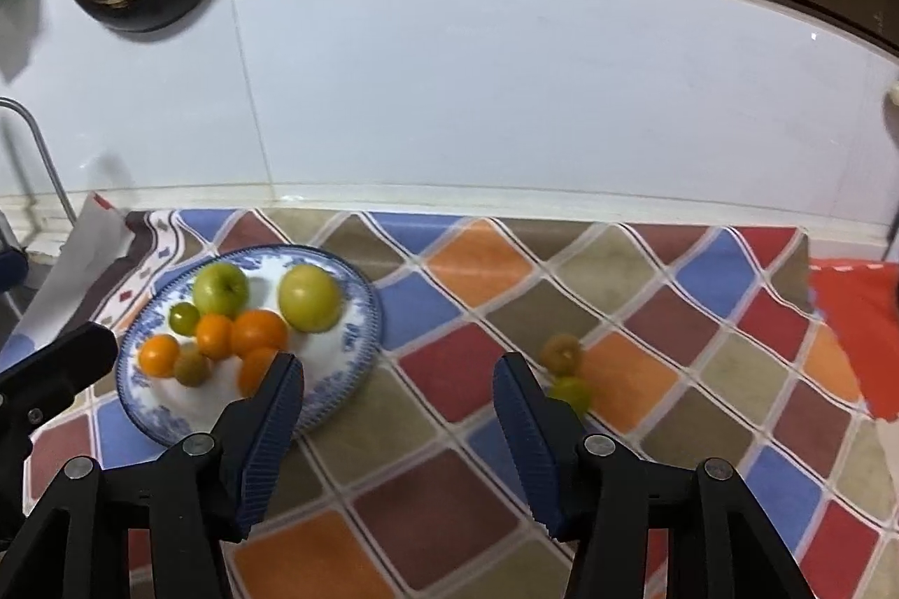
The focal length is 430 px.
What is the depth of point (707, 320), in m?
0.283
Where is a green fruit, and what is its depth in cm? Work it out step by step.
Position in the image: (308, 289)
Endpoints: (310, 264), (310, 332)
Apparent size = 332 − 264 = 68 px
Actual size ≈ 5.0 cm
Distance = focal length × actual size / apparent size = 430 × 5.0 / 68 = 31.6 cm
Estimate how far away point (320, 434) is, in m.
0.249
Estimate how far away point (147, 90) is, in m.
0.373
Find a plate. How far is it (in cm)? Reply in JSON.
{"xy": [164, 409], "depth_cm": 25.8}
